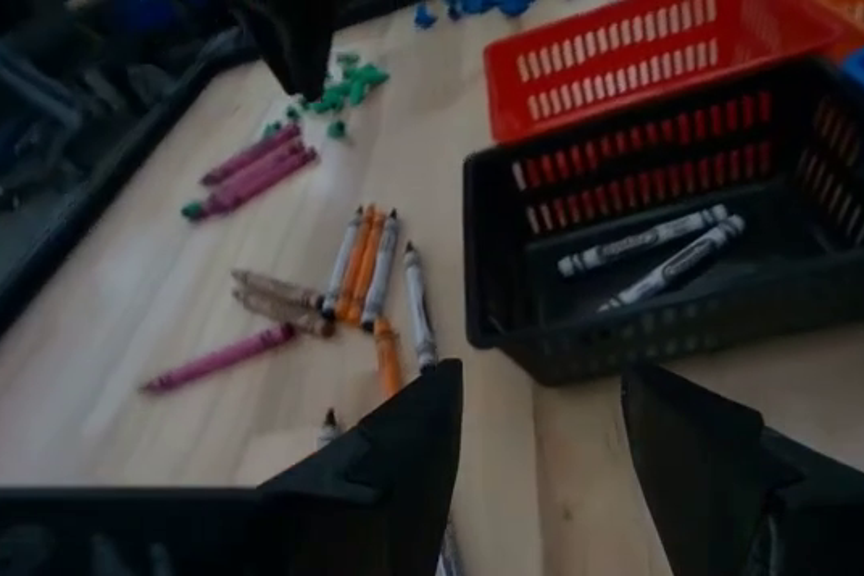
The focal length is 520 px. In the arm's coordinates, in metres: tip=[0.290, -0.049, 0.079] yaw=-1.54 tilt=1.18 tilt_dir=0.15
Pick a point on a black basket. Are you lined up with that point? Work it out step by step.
Black basket: pixel (771, 144)
Going straight down, the gripper lands at: (611, 544)
Gap right in the image ≈ 0.100 m
Gap up in the image ≈ 0.151 m
Image right, in the arm's axes = (cos(yaw), sin(yaw)) = (cos(-1.54), sin(-1.54)) = (0.031, -1.000)
Image up, in the arm's axes = (-sin(yaw), cos(yaw)) = (1.000, 0.031)
Move = gap right * image right + gap up * image up = 0.100 * (0.031, -1.000) + 0.151 * (1.000, 0.031) = (0.154, -0.095) m
Goal = tip + move = (0.290, -0.049) + (0.154, -0.095) = (0.444, -0.144) m
Length of the move = sqrt(0.154^2 + (-0.095)^2) = 0.181 m
Lined up (within 0.02 m)? 0.181 >= 0.02, so no
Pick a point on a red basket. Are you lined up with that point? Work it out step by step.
Red basket: pixel (639, 49)
Going straight down, the gripper lands at: (611, 544)
Gap right in the image ≈ 0.063 m
Gap up in the image ≈ 0.261 m
Image right, in the arm's axes = (cos(yaw), sin(yaw)) = (cos(-1.54), sin(-1.54)) = (0.031, -1.000)
Image up, in the arm's axes = (-sin(yaw), cos(yaw)) = (1.000, 0.031)
Move = gap right * image right + gap up * image up = 0.063 * (0.031, -1.000) + 0.261 * (1.000, 0.031) = (0.263, -0.055) m
Goal = tip + move = (0.290, -0.049) + (0.263, -0.055) = (0.553, -0.104) m
Length of the move = sqrt(0.263^2 + (-0.055)^2) = 0.269 m
Lined up (within 0.02 m)? 0.269 >= 0.02, so no
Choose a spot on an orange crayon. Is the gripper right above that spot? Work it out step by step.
Orange crayon: pixel (366, 268)
Going straight down, the gripper lands at: (611, 544)
Gap right in the image ≈ -0.110 m
Gap up in the image ≈ 0.152 m
Image right, in the arm's axes = (cos(yaw), sin(yaw)) = (cos(-1.54), sin(-1.54)) = (0.031, -1.000)
Image up, in the arm's axes = (-sin(yaw), cos(yaw)) = (1.000, 0.031)
Move = gap right * image right + gap up * image up = -0.110 * (0.031, -1.000) + 0.152 * (1.000, 0.031) = (0.149, 0.115) m
Goal = tip + move = (0.290, -0.049) + (0.149, 0.115) = (0.439, 0.066) m
Length of the move = sqrt(0.149^2 + 0.115^2) = 0.188 m
Lined up (within 0.02 m)? 0.188 >= 0.02, so no
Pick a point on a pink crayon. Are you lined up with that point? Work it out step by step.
Pink crayon: pixel (278, 336)
Going straight down, the gripper lands at: (611, 544)
Gap right in the image ≈ -0.156 m
Gap up in the image ≈ 0.118 m
Image right, in the arm's axes = (cos(yaw), sin(yaw)) = (cos(-1.54), sin(-1.54)) = (0.031, -1.000)
Image up, in the arm's axes = (-sin(yaw), cos(yaw)) = (1.000, 0.031)
Move = gap right * image right + gap up * image up = -0.156 * (0.031, -1.000) + 0.118 * (1.000, 0.031) = (0.113, 0.160) m
Goal = tip + move = (0.290, -0.049) + (0.113, 0.160) = (0.403, 0.111) m
Length of the move = sqrt(0.113^2 + 0.160^2) = 0.196 m
Lined up (within 0.02 m)? 0.196 >= 0.02, so no
